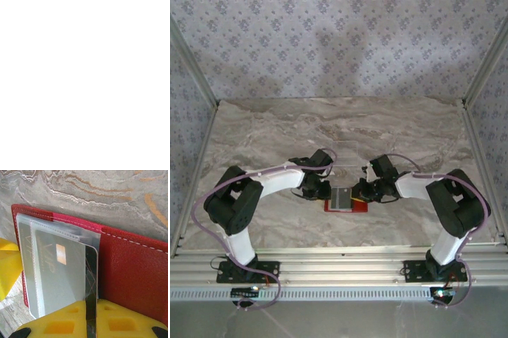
- aim check on the dark-banded credit card @ 91,270, tolerance 1 centimetre
(A) Yes
(B) No
- B
